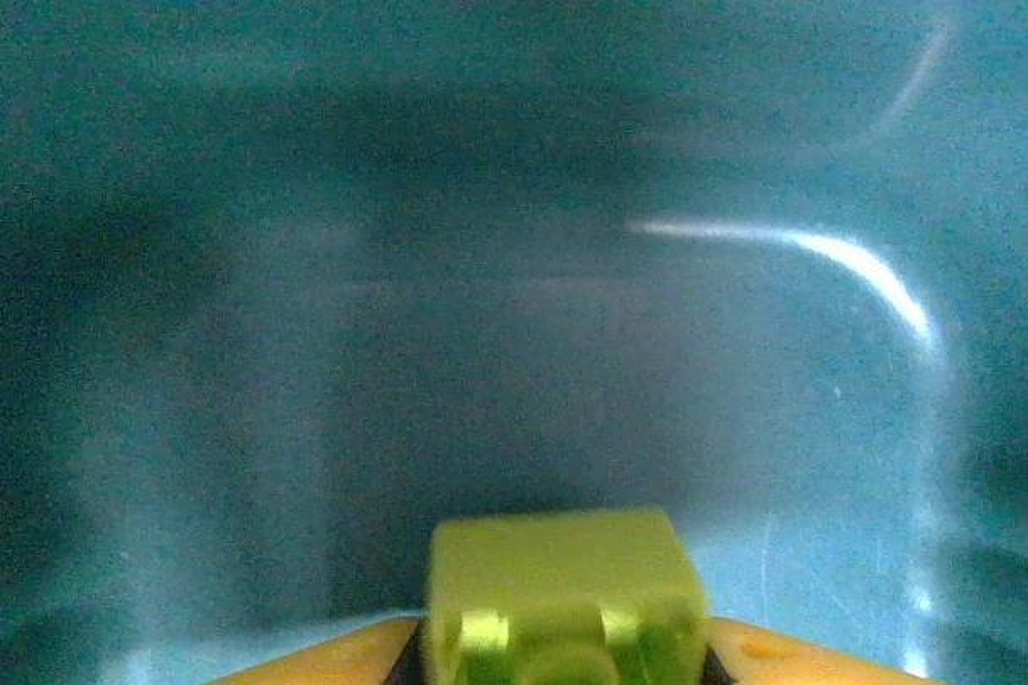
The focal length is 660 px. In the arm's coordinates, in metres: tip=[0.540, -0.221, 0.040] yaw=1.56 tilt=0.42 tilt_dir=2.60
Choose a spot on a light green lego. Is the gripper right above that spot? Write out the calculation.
Light green lego: at (563, 652)
Going straight down, the gripper lands at: (559, 648)
Gap right in the image: about -0.003 m
Gap up in the image: about 0.007 m
Image right, in the arm's axes = (cos(yaw), sin(yaw)) = (cos(1.56), sin(1.56)) = (0.011, 1.000)
Image up, in the arm's axes = (-sin(yaw), cos(yaw)) = (-1.000, 0.011)
Move = gap right * image right + gap up * image up = -0.003 * (0.011, 1.000) + 0.007 * (-1.000, 0.011) = (-0.007, -0.003) m
Target = tip + move = (0.540, -0.221) + (-0.007, -0.003) = (0.533, -0.224) m
Distance to move = sqrt((-0.007)^2 + (-0.003)^2) = 0.008 m
Lined up (within 0.02 m)? 0.008 < 0.02, so yes
